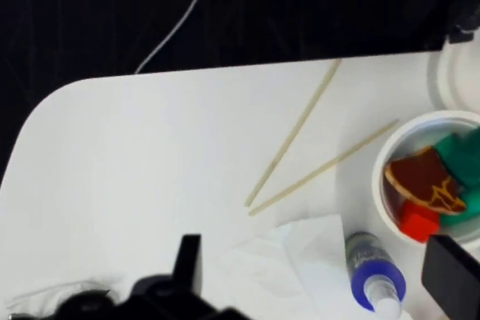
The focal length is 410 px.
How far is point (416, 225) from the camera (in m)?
0.463
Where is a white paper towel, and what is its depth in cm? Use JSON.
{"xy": [277, 277], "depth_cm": 56.7}
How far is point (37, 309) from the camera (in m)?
0.641
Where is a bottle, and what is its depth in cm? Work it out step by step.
Pixel: (377, 277)
Edges: (352, 292), (394, 264)
Size in pixels = sqrt((394 - 352)**2 + (292 - 264)**2) = 50 px
Physical size ~ 5.1 cm
Depth = focal length * physical size / size in pixels = 410 * 5.1 / 50 = 41.8 cm
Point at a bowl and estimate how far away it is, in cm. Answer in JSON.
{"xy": [434, 125], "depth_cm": 46.6}
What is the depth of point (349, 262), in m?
0.481
